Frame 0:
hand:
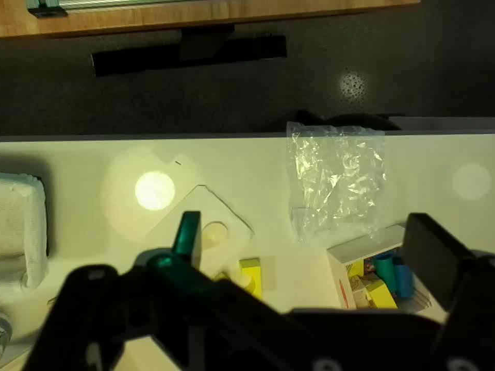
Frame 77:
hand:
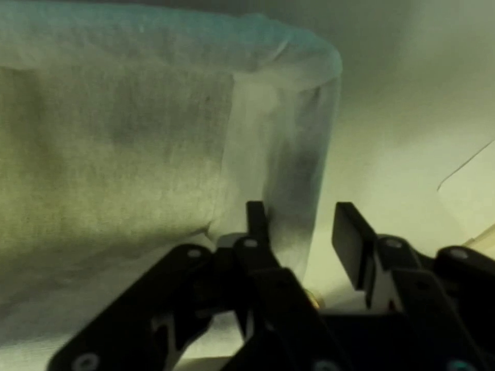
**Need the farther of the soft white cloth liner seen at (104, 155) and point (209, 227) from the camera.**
point (209, 227)

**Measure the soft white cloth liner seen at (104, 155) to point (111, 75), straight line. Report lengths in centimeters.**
approximately 3.7 cm

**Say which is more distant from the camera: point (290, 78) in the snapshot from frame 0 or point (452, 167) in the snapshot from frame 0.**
point (290, 78) in the snapshot from frame 0

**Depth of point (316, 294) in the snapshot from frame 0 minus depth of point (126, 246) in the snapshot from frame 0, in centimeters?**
approximately 8.4 cm

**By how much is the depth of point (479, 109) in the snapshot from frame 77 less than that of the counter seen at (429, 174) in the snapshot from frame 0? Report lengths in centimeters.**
39.3 cm

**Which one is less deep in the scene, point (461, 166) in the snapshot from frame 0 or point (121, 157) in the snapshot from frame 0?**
point (121, 157) in the snapshot from frame 0

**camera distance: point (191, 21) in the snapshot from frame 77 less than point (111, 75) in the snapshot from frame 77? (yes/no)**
yes

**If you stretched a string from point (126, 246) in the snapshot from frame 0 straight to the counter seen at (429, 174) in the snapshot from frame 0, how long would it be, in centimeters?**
approximately 49.4 cm

